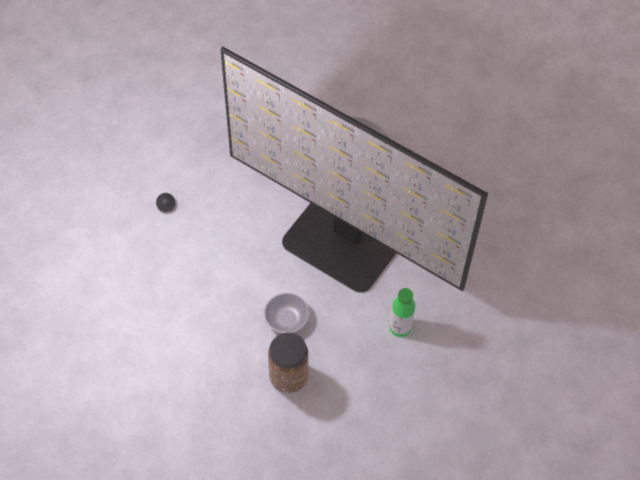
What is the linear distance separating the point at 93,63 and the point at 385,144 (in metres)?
0.937

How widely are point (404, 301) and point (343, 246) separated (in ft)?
0.867

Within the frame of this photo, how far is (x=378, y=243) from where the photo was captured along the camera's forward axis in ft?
8.338

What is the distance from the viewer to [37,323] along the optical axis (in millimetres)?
2447

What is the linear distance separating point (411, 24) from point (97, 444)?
1.244 meters

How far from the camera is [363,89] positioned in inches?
108.70

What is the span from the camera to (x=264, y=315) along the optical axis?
2431 mm

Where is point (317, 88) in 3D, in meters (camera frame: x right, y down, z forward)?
(-0.006, -0.349, 2.761)

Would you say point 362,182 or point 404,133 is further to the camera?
point 404,133

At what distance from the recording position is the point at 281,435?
2.331m

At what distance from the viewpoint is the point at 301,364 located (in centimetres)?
228.9

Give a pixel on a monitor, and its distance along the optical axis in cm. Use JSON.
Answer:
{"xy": [349, 183], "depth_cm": 233.7}

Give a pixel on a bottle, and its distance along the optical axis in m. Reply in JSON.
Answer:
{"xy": [402, 313], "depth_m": 2.353}

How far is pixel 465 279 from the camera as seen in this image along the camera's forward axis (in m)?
2.351

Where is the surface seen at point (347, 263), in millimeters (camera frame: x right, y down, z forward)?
(58, 49, 2516)

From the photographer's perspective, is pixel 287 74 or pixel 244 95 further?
pixel 287 74

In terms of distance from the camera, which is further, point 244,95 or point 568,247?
point 568,247

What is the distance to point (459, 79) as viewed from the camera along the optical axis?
109.42 inches

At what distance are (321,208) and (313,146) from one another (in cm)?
20.8
